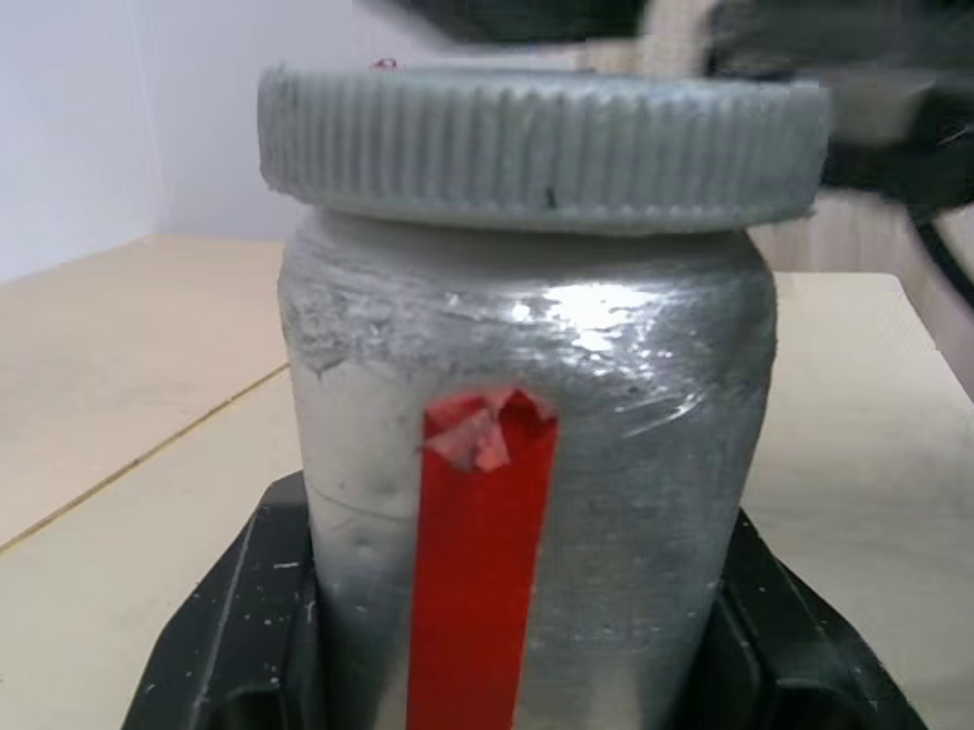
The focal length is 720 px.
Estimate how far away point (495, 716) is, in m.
0.063
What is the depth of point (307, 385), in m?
0.062
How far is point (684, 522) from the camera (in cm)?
5.9
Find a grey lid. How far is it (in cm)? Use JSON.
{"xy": [672, 177], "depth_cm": 5.1}
